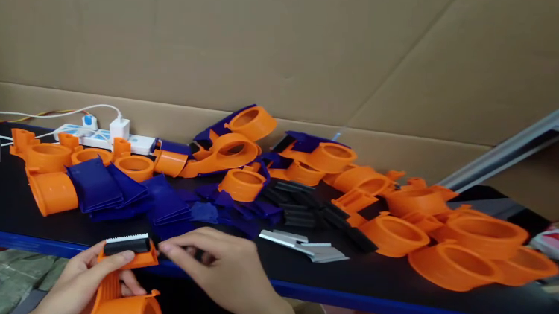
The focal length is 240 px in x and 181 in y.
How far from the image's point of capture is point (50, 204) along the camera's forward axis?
215 millimetres

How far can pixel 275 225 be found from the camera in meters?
0.418

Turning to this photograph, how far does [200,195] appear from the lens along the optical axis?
1.354 ft

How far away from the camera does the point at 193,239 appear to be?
0.738ft

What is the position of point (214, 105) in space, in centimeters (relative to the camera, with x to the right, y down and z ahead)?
(-12.2, -13.9, 51.0)

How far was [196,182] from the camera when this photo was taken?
47.9cm

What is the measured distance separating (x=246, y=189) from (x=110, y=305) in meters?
0.311

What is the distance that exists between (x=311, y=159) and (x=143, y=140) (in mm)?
373

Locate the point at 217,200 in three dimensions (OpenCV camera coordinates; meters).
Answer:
(-0.092, 0.092, 0.405)

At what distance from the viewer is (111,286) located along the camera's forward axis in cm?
18.7

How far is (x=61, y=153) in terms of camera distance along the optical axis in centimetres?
31.2

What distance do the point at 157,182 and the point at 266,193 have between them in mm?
215

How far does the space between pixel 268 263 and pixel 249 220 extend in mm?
115

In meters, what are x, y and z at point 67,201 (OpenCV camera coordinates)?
(-0.261, 0.069, 0.232)

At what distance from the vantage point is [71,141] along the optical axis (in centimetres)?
35.5

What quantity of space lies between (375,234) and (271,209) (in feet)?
0.531

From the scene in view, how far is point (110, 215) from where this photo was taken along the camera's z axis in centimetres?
26.2

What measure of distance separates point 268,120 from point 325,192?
239 mm
